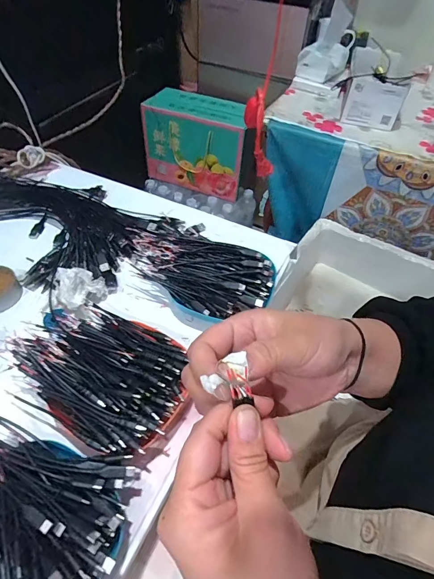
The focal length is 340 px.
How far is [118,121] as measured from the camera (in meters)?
1.050

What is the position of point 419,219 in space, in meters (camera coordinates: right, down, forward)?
(0.479, -0.167, 0.805)

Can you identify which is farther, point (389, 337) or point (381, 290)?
point (381, 290)

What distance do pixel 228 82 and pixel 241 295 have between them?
35.15 inches

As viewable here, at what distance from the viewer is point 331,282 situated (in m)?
0.935

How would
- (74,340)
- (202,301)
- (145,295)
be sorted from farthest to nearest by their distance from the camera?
(145,295), (202,301), (74,340)

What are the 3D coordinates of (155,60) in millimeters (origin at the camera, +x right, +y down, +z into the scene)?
(-175, -653, 968)

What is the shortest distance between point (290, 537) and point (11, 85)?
0.775m

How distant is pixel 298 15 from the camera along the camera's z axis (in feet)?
2.806

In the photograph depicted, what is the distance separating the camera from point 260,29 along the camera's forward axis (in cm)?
92.3

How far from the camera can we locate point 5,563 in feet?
0.801

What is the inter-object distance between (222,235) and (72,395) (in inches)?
13.32

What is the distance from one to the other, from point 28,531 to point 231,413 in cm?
20.5

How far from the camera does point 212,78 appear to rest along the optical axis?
1.052 metres

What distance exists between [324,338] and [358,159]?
0.678 m

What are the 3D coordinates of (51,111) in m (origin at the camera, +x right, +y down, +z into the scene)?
(-0.351, -0.377, 0.718)

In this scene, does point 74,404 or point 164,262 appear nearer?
point 74,404

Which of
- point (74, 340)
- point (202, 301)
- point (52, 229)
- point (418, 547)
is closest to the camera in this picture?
point (418, 547)

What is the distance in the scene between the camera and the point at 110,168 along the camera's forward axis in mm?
1137

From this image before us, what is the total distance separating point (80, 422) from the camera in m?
0.327

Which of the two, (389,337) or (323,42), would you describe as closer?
(389,337)

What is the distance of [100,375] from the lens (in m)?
0.336

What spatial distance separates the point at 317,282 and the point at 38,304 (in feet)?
2.325
